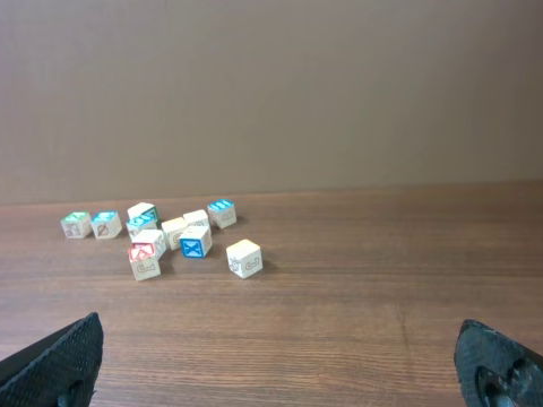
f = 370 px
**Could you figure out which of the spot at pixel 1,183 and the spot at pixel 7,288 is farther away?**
the spot at pixel 1,183

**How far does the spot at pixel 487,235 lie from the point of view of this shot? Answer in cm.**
about 45.3 cm

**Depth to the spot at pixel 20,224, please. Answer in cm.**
about 62.8 cm

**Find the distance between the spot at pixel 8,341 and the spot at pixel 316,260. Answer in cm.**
about 33.4 cm

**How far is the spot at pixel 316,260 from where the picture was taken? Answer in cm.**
about 44.4 cm

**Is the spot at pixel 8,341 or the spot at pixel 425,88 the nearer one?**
the spot at pixel 8,341

